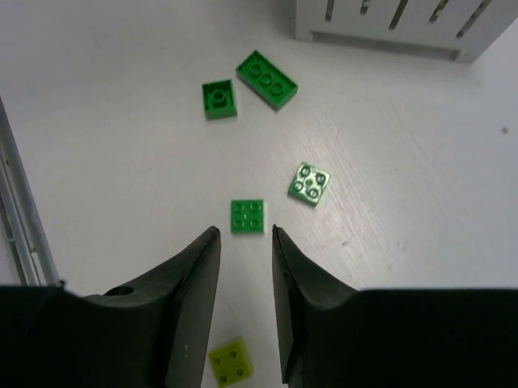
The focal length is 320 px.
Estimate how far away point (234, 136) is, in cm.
34.0
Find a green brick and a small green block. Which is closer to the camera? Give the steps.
Green brick: at (257, 73), depth ≈ 33.7 cm
Small green block: at (231, 363), depth ≈ 28.4 cm
Depths: 28.4 < 33.7
Closer to the camera: small green block
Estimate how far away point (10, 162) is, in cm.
36.1
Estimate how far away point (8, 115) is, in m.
0.37
